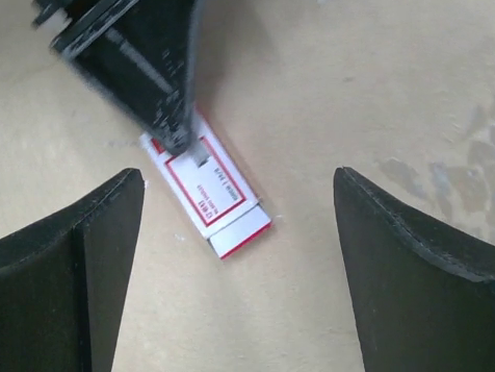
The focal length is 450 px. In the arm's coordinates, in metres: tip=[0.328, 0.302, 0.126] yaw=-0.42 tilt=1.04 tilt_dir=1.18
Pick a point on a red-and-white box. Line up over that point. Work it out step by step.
Red-and-white box: pixel (213, 192)
Where the gripper would land: (246, 184)
Error right in the picture ≈ -0.019 m
Error up in the picture ≈ -0.005 m
Picture right, in the arm's axes = (cos(yaw), sin(yaw)) = (cos(-0.42), sin(-0.42)) = (0.913, -0.408)
Picture up, in the arm's axes = (-sin(yaw), cos(yaw)) = (0.408, 0.913)
Move = error right * picture right + error up * picture up = -0.019 * (0.913, -0.408) + (-0.005) * (0.408, 0.913) = (-0.019, 0.003) m
Goal = tip + move = (0.328, 0.302) + (-0.019, 0.003) = (0.309, 0.305) m
Length of the move = sqrt((-0.019)^2 + 0.003^2) = 0.019 m
Lined up already (within 0.02 m)? 0.019 < 0.02, so yes
